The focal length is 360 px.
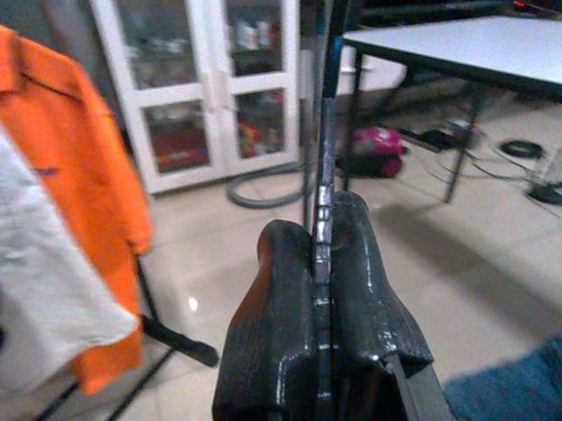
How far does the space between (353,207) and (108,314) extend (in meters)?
0.559

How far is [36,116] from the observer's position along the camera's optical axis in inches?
18.18

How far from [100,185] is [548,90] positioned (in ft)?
2.262

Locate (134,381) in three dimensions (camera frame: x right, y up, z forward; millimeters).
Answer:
(-354, -406, 847)

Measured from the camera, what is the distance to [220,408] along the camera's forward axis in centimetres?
6.4

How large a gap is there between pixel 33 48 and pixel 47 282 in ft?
0.997

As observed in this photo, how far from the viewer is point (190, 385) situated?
0.836m

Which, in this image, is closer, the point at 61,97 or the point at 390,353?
the point at 390,353

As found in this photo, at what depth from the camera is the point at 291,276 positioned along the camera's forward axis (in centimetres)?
7.1

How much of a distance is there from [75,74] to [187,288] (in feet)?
2.373

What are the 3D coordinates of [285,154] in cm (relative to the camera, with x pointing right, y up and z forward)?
(0.8, 23.8, 153.9)

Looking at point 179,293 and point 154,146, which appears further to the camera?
point 154,146

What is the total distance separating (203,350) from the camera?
86.8cm

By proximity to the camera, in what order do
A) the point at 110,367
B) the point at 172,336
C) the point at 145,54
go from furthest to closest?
the point at 145,54
the point at 172,336
the point at 110,367

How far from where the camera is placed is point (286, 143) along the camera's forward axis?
1.514 m

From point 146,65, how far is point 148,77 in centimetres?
4.0

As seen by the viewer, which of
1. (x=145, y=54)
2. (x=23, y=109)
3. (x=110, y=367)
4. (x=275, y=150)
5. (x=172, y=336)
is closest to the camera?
(x=23, y=109)

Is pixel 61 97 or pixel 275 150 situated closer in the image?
pixel 61 97

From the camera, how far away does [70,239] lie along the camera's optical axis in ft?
1.599

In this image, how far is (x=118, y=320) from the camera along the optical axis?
54.8 cm

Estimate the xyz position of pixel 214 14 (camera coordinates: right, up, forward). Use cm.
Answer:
(-22.8, 64.7, 117.5)

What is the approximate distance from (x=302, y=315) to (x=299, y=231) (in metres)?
0.027

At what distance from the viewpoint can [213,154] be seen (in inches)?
55.49
